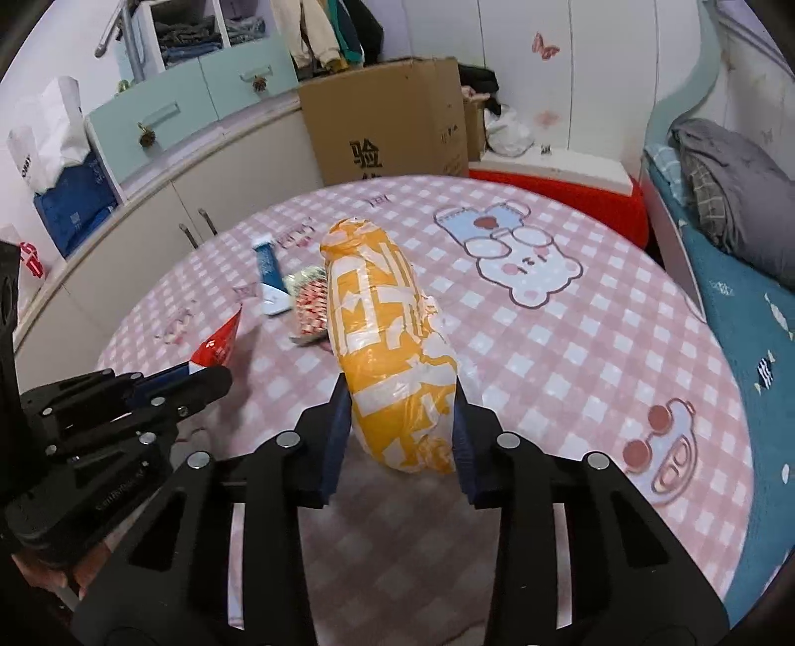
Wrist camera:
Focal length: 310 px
For someone looking through this camera's viewfinder, is the red wrapper on their left or right?
left
Suppose the red-and-white low box @ column 557, row 184 moved straight down the image without any sideways drift. Would it end up in the left half of the frame?
no
